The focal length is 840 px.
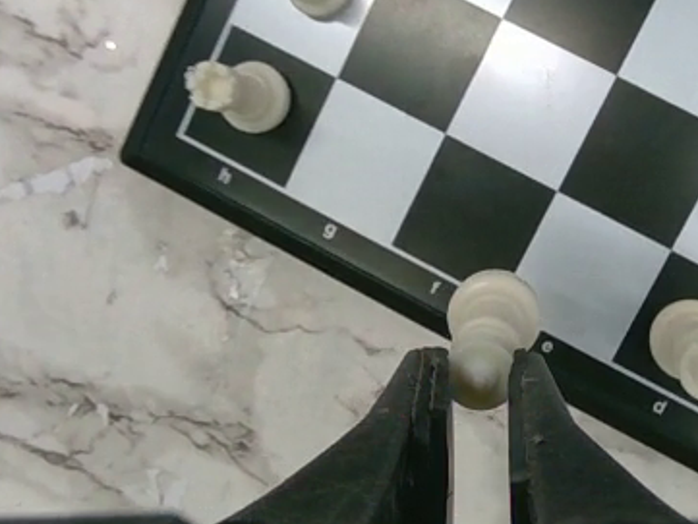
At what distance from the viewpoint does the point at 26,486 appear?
27.7 cm

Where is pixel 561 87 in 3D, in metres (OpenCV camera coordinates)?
(0.052, -0.043, 0.201)

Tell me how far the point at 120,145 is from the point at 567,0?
134 mm

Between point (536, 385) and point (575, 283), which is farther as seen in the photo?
point (575, 283)

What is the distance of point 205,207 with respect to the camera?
0.824 ft

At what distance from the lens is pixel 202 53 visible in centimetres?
23.0

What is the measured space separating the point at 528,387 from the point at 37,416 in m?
0.196

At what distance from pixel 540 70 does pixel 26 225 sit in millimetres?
159

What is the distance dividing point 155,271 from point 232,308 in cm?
2.5

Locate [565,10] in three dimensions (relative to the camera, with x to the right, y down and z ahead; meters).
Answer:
(0.053, -0.061, 0.199)

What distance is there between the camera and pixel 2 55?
0.266 meters

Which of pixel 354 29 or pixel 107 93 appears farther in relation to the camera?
pixel 107 93

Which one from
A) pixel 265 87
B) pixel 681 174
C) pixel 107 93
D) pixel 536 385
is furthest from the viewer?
pixel 107 93

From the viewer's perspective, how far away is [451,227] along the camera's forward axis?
0.696 feet

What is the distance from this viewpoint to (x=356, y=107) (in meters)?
0.217

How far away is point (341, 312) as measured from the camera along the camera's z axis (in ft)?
0.792

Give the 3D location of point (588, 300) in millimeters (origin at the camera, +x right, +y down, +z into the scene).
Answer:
(60, 10, 203)

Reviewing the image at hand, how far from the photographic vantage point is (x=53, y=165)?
26.5cm

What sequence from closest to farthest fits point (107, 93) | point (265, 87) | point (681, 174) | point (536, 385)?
point (536, 385)
point (681, 174)
point (265, 87)
point (107, 93)

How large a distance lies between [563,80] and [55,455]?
0.188 meters

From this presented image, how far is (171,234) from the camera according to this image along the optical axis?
255 mm

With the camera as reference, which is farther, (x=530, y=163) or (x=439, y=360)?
(x=530, y=163)
